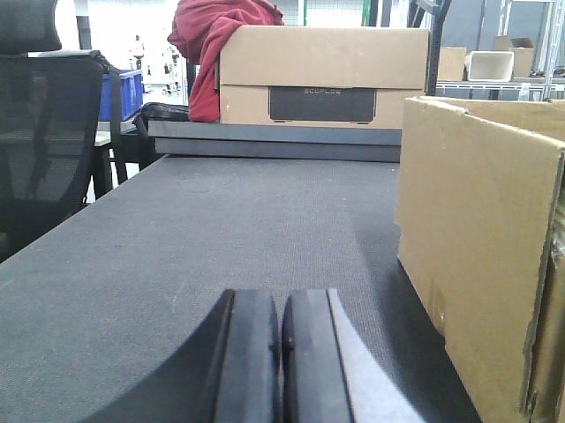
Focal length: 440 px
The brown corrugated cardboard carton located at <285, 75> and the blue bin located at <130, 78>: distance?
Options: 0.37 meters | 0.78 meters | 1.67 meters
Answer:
0.78 meters
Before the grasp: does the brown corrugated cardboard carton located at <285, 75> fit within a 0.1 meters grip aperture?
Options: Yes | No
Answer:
No
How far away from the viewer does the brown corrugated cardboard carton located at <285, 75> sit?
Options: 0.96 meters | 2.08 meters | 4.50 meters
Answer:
0.96 meters
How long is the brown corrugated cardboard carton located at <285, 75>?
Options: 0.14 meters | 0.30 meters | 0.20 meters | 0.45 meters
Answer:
0.45 meters
